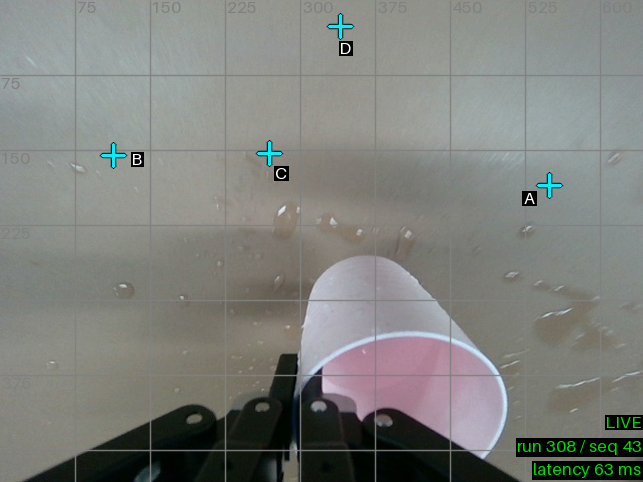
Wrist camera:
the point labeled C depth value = 24.1 cm.
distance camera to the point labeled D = 22.5 cm.
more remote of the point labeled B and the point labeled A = The point labeled A.
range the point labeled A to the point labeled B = 28.9 cm.
